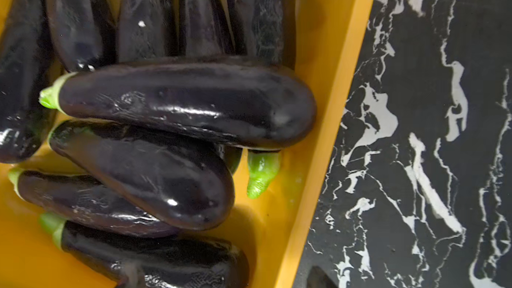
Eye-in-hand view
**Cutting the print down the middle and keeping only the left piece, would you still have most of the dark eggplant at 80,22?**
Yes.

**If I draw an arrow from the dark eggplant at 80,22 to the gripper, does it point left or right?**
Right.

